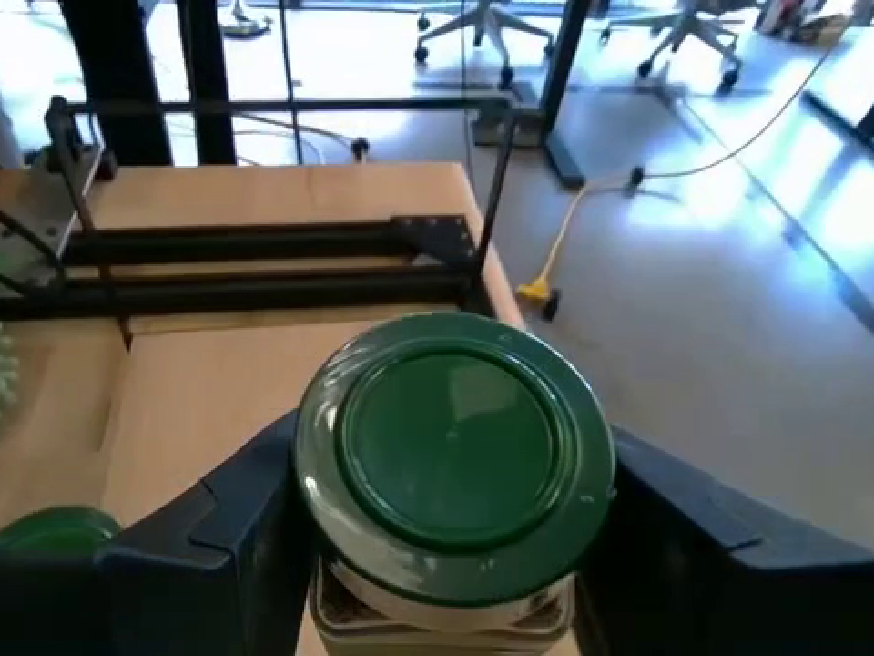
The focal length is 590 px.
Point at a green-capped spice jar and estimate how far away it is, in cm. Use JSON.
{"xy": [456, 458], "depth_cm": 7.8}
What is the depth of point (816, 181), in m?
2.082
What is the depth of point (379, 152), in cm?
206.6
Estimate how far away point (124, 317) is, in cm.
39.9
